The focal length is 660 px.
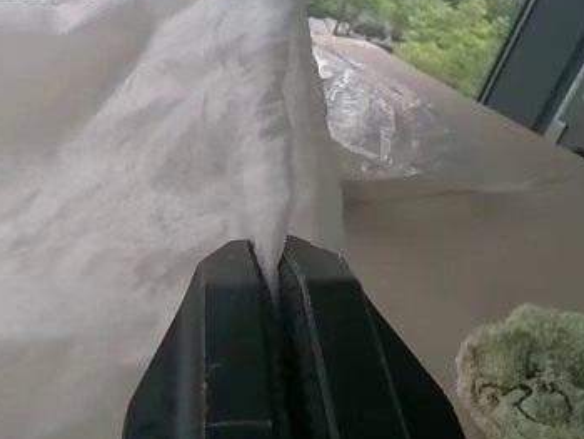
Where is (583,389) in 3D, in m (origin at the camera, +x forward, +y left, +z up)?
(0.260, -0.107, -0.063)

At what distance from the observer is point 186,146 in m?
0.14

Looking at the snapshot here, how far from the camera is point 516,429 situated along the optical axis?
252mm

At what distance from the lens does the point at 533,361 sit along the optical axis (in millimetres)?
264

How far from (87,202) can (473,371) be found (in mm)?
182

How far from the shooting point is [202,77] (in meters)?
0.14

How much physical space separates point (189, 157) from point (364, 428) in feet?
0.28

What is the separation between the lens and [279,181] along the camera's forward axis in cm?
10.4

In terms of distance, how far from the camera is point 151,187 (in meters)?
0.14

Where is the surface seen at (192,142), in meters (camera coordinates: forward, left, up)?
(0.136, 0.021, 0.016)

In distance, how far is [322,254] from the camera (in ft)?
0.28

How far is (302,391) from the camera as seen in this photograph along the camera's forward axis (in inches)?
2.58

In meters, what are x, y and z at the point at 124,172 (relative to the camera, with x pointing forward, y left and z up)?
(0.143, 0.037, 0.010)

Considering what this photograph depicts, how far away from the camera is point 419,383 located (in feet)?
0.22
